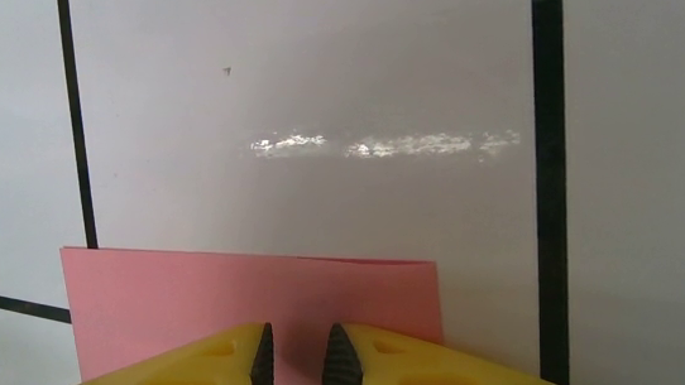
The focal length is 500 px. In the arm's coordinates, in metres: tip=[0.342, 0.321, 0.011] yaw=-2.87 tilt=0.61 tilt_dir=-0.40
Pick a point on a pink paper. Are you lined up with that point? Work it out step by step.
Pink paper: pixel (140, 303)
Spot straight below the gripper: (311, 343)
Offset right in the image ~ -0.044 m
Offset up in the image ~ 0.001 m
Image right, in the arm's axes = (cos(yaw), sin(yaw)) = (cos(-2.87), sin(-2.87)) = (-0.963, -0.268)
Image up, in the arm's axes = (-sin(yaw), cos(yaw)) = (0.268, -0.963)
Move = offset right * image right + offset up * image up = -0.044 * (-0.963, -0.268) + 0.001 * (0.268, -0.963) = (0.043, 0.011) m
Goal = tip + move = (0.342, 0.321) + (0.043, 0.011) = (0.385, 0.332) m
Distance to move = sqrt(0.043**2 + 0.011**2) = 0.044 m
Lined up (within 0.02 m)? 0.044 >= 0.02, so no
